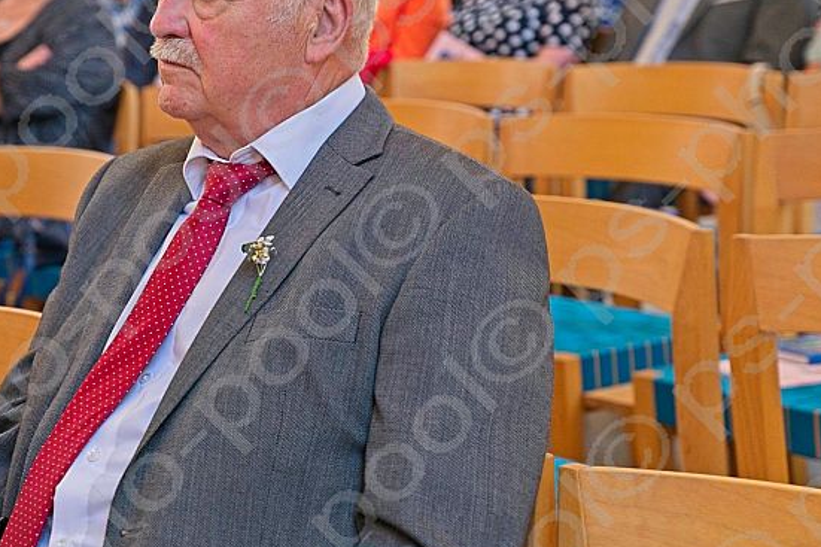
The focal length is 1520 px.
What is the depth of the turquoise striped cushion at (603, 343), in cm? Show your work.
Edges: (554, 343), (671, 343)
Actual span ≈ 19.7 cm
Apparent span = 671 - 554 = 117 px
Depth = focal length × actual span / apparent span = 1520 × 19.7 / 117 = 255.9 cm
